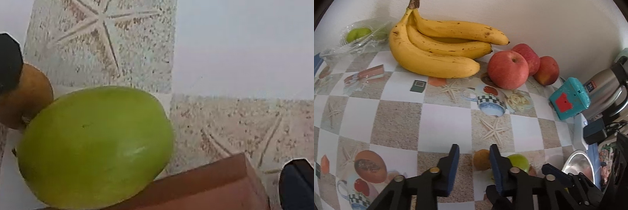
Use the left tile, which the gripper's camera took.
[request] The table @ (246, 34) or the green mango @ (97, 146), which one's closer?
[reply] the green mango
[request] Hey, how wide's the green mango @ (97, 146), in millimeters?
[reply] The green mango @ (97, 146): about 49 mm.
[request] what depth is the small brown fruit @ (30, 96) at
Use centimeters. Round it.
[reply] I'd say 13 cm.
